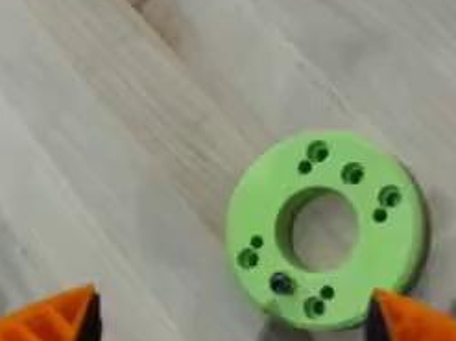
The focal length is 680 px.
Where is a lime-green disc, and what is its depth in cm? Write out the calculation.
Pixel: (322, 161)
Edge pixels: (242, 285), (406, 172)
Size in pixels = sqrt((406 - 242)^2 + (285 - 172)^2) = 199 px
Physical size: about 8.6 cm
Distance from the camera = focal length * physical size / size in pixels = 680 * 8.6 / 199 = 29.4 cm
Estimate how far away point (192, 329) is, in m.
0.34
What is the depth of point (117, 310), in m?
0.36
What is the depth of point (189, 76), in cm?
34.6
